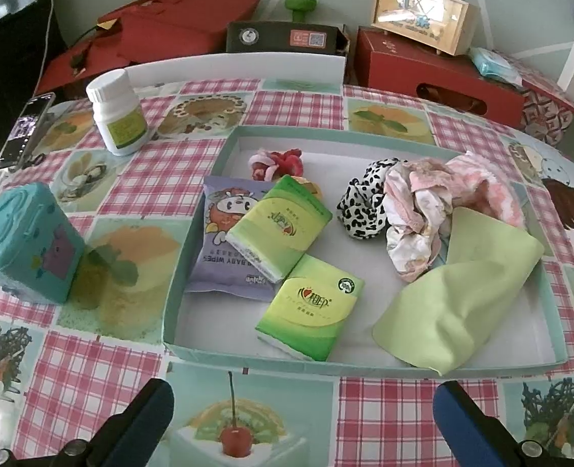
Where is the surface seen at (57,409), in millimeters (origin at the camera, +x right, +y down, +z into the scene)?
(-176, 119, 158)

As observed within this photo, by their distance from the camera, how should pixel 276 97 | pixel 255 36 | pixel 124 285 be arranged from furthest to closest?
1. pixel 255 36
2. pixel 276 97
3. pixel 124 285

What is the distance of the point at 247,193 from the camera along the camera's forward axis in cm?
23.8

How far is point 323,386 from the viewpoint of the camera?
177 millimetres

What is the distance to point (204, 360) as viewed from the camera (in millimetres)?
183

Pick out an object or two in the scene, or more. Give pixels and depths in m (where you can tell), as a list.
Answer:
- red-pink scrunchie (277, 163): 0.277 m
- green cloth (458, 303): 0.177 m
- wooden box (422, 16)
- leopard-print scrunchie (361, 211): 0.241 m
- pink crumpled cloth (437, 196): 0.203 m
- shallow teal tray (194, 247): 0.221 m

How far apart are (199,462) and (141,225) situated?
20.4 centimetres

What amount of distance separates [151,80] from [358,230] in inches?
19.56

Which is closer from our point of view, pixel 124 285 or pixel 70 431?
pixel 70 431

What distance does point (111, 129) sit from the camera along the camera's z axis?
307 mm

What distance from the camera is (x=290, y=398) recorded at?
0.173 m

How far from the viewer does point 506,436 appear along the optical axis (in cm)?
5.6

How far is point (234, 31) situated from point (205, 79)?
0.099 metres

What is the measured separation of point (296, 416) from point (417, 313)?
0.338 ft

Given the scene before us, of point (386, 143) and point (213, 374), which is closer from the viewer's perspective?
point (213, 374)

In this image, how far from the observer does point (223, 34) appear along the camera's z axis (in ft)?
1.480

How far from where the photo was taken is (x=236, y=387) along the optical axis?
178 millimetres

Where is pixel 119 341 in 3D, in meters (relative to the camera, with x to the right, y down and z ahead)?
(-0.126, 0.075, 0.198)
